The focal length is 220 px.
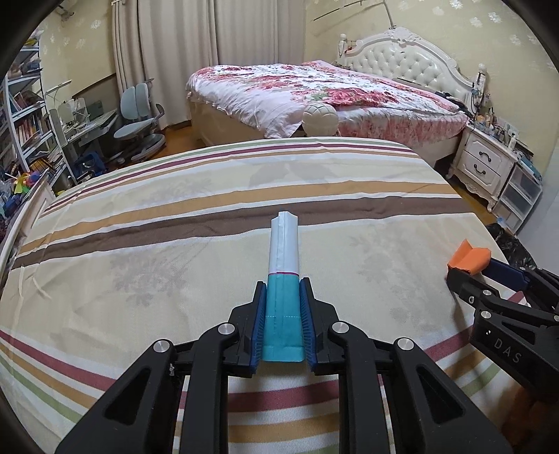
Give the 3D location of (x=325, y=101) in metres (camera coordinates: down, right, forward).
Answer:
(-0.384, 0.124, 0.522)

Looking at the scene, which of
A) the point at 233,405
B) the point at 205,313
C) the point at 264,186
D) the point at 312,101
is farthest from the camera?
the point at 312,101

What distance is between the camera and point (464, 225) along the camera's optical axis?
0.605 feet

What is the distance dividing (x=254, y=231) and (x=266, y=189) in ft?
0.204

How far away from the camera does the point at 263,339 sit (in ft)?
0.320

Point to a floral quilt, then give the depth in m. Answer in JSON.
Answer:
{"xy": [314, 91], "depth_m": 0.594}

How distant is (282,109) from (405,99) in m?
0.716

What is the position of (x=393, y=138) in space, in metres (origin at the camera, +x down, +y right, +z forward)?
(-0.386, 0.444, 0.712)

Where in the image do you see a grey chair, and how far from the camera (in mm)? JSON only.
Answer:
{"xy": [140, 119], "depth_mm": 1658}

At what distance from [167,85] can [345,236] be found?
2762 millimetres

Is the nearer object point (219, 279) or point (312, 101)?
point (219, 279)

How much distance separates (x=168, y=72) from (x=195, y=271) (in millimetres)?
2738

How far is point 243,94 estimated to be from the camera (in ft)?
2.262

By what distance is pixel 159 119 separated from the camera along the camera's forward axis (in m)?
2.032

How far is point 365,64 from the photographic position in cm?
182.6

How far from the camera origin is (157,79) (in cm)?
165.7

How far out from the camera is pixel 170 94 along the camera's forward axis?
6.178 feet

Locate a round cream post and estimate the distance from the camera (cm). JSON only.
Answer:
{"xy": [320, 119], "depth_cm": 45.1}

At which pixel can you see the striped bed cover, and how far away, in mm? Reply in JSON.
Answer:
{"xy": [140, 244], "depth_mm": 171}

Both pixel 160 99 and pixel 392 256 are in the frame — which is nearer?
pixel 392 256

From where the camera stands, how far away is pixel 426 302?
128 millimetres
